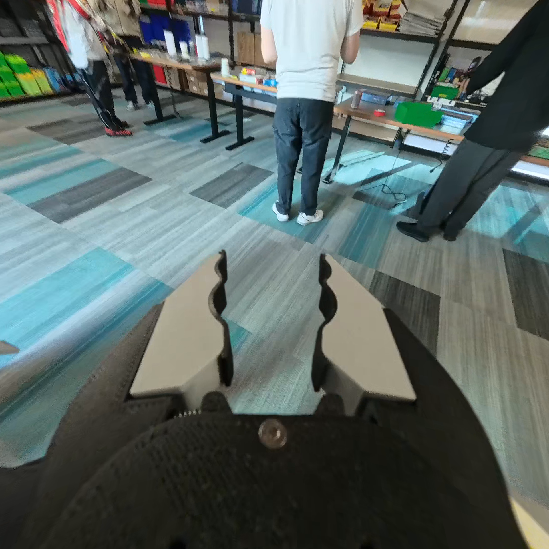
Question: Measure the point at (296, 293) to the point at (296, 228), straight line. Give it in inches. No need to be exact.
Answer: approximately 28 in

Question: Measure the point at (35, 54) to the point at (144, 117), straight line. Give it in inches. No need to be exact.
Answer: approximately 79 in

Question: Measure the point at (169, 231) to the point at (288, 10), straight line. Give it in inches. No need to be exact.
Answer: approximately 59 in

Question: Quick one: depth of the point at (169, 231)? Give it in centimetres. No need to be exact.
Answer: approximately 185 cm

